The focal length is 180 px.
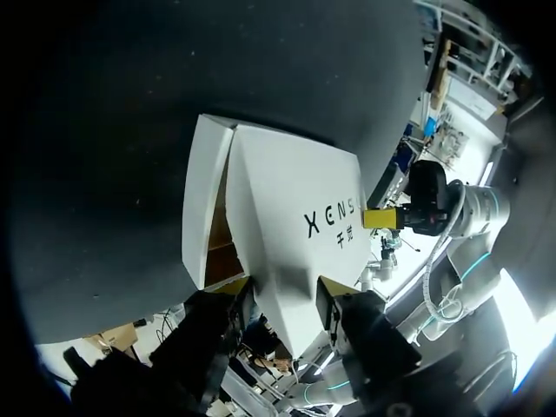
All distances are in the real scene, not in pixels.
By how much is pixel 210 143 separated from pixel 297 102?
0.101 meters

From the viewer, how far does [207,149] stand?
0.092 m

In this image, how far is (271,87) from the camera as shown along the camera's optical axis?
4.65 inches

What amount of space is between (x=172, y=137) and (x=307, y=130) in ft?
0.454

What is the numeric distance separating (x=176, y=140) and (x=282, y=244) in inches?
3.71

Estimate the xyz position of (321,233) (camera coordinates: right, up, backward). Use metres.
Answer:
(0.026, -0.014, -0.135)

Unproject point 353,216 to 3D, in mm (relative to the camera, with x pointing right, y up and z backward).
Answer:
(74, -2, -194)

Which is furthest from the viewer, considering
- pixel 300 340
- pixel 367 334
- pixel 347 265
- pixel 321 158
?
pixel 347 265

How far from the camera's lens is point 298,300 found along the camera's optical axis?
11.2cm

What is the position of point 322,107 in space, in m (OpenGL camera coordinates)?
(0.040, 0.119, -0.173)

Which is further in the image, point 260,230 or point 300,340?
point 300,340

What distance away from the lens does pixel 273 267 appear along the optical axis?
9.6 cm

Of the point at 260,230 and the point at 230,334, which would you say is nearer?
the point at 230,334

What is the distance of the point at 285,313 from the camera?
104 millimetres

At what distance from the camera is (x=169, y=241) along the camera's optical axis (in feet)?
0.446

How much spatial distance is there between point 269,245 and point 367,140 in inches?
12.77

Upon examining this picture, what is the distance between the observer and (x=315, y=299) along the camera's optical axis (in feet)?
0.410

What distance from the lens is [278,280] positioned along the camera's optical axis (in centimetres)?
9.8

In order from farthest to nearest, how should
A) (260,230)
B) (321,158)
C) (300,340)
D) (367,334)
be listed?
(321,158) > (300,340) > (260,230) > (367,334)

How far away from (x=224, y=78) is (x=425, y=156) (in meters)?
4.627

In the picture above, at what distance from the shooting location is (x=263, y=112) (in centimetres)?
13.0

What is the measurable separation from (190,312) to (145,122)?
4.12 inches

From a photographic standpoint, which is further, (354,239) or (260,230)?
(354,239)
